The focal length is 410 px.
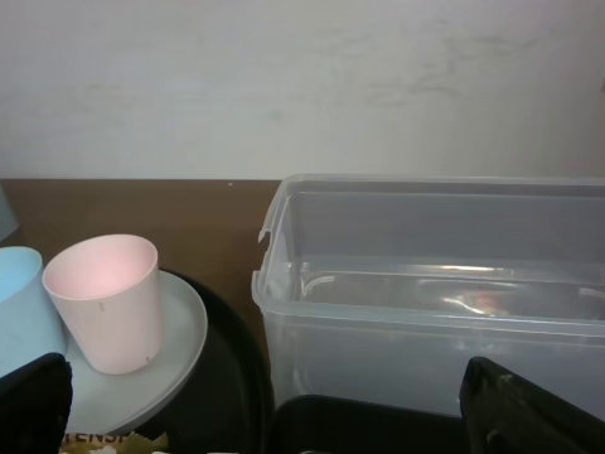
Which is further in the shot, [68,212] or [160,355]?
[68,212]

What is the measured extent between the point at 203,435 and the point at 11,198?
0.530 m

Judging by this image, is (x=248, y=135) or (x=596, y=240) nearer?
(x=596, y=240)

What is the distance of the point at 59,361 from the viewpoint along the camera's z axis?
8.6 centimetres

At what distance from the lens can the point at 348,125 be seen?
58.6 cm

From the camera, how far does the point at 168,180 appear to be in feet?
2.073

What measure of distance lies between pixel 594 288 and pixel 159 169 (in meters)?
0.564

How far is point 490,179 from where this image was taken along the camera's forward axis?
1.203ft

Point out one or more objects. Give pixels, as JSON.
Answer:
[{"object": "clear tub", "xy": [456, 303]}]

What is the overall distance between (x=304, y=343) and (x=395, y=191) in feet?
0.621

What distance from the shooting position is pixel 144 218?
52.3 cm

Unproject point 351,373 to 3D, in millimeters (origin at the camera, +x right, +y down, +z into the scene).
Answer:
(27, 84, 238)

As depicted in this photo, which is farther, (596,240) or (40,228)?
(40,228)

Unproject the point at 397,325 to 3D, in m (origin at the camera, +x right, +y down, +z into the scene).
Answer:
(0.047, 0.050, 0.211)

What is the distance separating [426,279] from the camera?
0.407 meters

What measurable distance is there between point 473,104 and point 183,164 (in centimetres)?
42.2

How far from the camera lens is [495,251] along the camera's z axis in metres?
0.398

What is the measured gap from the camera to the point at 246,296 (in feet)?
1.265
